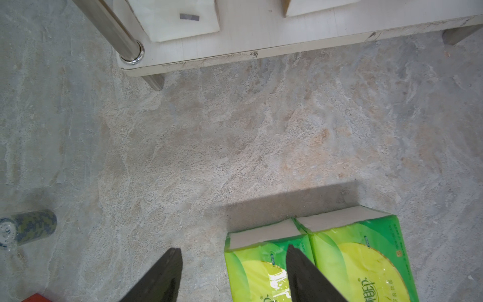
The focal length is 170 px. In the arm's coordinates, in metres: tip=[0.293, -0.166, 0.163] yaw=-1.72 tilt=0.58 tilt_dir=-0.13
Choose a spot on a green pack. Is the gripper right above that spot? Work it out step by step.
Green pack: pixel (255, 248)
Spot straight below the gripper: (236, 207)
Offset right in the picture ≈ 0.021 m
Offset up in the picture ≈ -0.030 m
Picture right, in the arm's axes = (cos(yaw), sin(yaw)) = (cos(-1.72), sin(-1.72)) = (-0.149, -0.989)
Picture up, in the arm's axes = (-sin(yaw), cos(yaw)) = (0.989, -0.149)
Move = offset right × picture right + offset up × picture up = 0.021 × (-0.149, -0.989) + (-0.030) × (0.989, -0.149) = (-0.033, -0.016) m
Target = tip + move = (0.293, -0.166) + (-0.033, -0.016) = (0.260, -0.182) m
Length of the move = √((-0.033)² + (-0.016)²) = 0.037 m
Lined up (within 0.02 m)? 0.037 ≥ 0.02, so no
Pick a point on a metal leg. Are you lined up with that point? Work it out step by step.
Metal leg: pixel (111, 23)
Spot straight below the gripper: (236, 207)
Offset right in the picture ≈ -0.116 m
Offset up in the picture ≈ 0.175 m
Picture right, in the arm's axes = (cos(yaw), sin(yaw)) = (cos(-1.72), sin(-1.72)) = (-0.149, -0.989)
Picture up, in the arm's axes = (-sin(yaw), cos(yaw)) = (0.989, -0.149)
Move = offset right × picture right + offset up × picture up = -0.116 × (-0.149, -0.989) + 0.175 × (0.989, -0.149) = (0.190, 0.089) m
Target = tip + move = (0.293, -0.166) + (0.190, 0.089) = (0.483, -0.077) m
Length of the move = √(0.190² + 0.089²) = 0.210 m
Lined up (within 0.02 m)? 0.210 ≥ 0.02, so no
